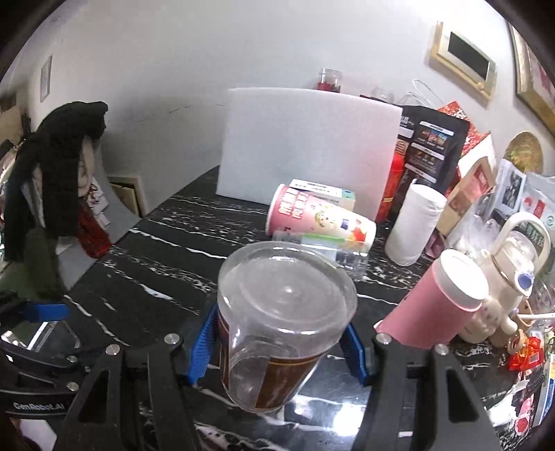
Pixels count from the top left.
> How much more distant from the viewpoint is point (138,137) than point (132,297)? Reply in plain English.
Close to 45.1 centimeters.
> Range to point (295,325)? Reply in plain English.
7.7 centimeters from the camera.
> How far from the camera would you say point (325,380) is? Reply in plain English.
18.4 centimeters.
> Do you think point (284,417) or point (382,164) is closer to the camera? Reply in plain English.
Point (284,417) is the nearer one.
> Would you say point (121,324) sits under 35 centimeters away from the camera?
yep
